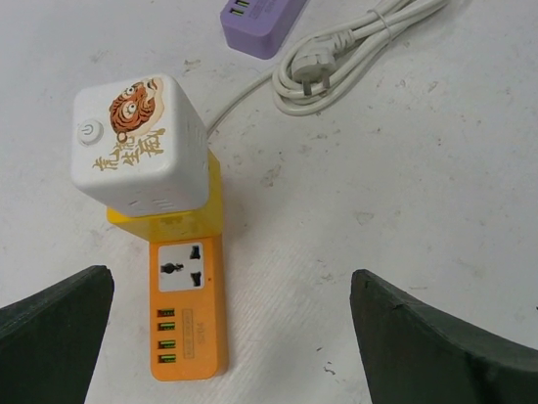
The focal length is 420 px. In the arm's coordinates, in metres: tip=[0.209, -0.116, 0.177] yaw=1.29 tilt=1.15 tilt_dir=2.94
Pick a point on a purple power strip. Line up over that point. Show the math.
Purple power strip: pixel (262, 10)
Where the gripper would land: (277, 309)
Error right in the image ≈ -0.007 m
Error up in the image ≈ 0.241 m
Image right, in the arm's axes = (cos(yaw), sin(yaw)) = (cos(1.29), sin(1.29)) = (0.277, 0.961)
Image up, in the arm's axes = (-sin(yaw), cos(yaw)) = (-0.961, 0.277)
Move = error right × image right + error up × image up = -0.007 × (0.277, 0.961) + 0.241 × (-0.961, 0.277) = (-0.234, 0.060) m
Goal = tip + move = (0.209, -0.116) + (-0.234, 0.060) = (-0.025, -0.056) m
Distance to move = √((-0.234)² + 0.060²) = 0.242 m
Lined up to begin with (within 0.02 m)? 0.242 ≥ 0.02, so no
